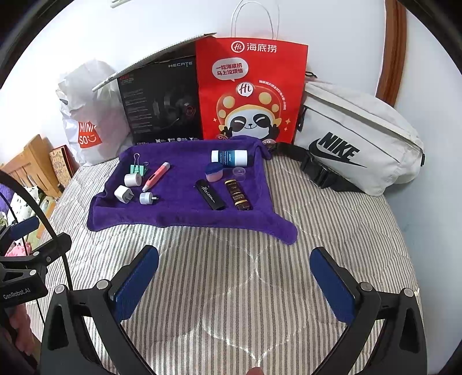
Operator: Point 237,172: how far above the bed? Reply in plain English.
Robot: Point 237,172 is 2.2 cm above the bed.
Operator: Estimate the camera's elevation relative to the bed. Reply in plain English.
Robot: The lens's height over the bed is 25.2 cm.
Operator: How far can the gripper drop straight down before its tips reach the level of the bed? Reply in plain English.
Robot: To bring its tips level with the bed, the hand must descend 13.1 cm.
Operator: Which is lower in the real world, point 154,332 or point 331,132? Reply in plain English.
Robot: The one that's lower is point 154,332.
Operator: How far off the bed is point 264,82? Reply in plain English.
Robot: Relative to the bed, the height of point 264,82 is 17.6 cm.
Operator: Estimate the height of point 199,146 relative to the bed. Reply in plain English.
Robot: Measured up from the bed, point 199,146 is at 2.9 cm.
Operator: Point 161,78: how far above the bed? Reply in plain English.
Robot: Point 161,78 is 19.5 cm above the bed.
